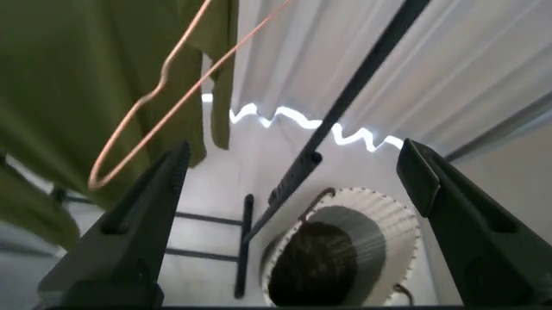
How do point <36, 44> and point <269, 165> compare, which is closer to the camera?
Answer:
point <36, 44>
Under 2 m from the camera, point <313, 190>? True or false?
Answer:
true
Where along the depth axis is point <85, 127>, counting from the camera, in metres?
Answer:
0.41 m
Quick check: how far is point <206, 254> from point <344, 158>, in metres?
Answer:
0.86 m
